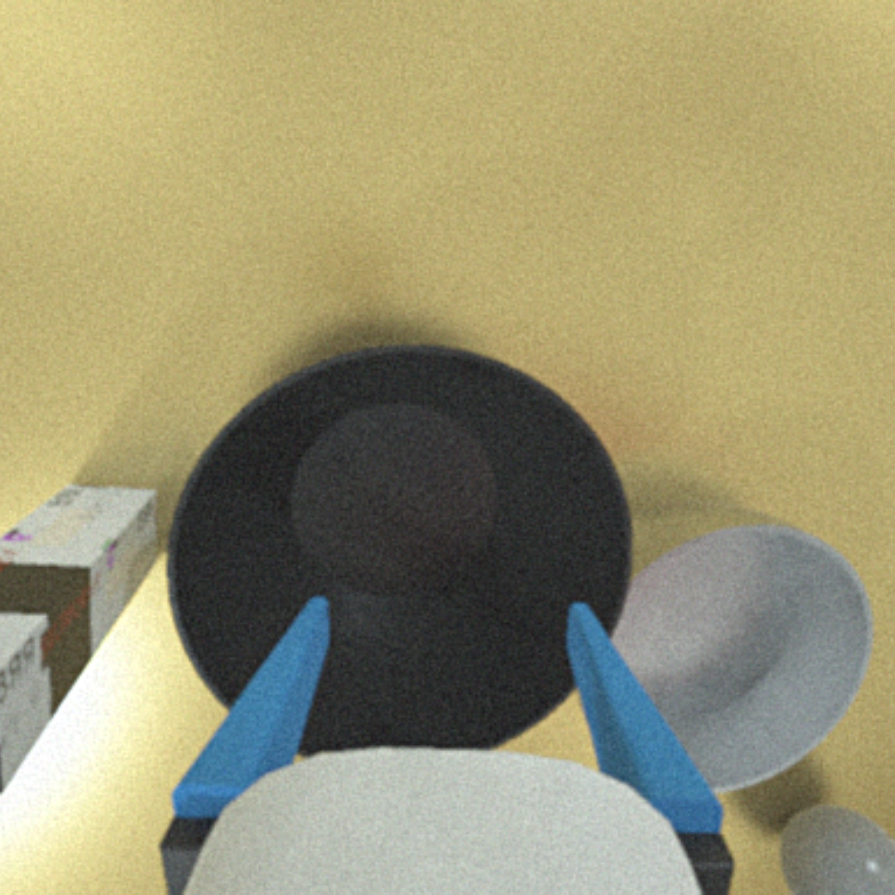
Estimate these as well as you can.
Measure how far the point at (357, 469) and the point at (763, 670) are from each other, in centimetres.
21
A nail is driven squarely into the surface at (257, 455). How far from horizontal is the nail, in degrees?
30
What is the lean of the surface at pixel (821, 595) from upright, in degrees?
8
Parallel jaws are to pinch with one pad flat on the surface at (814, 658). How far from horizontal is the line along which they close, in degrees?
8
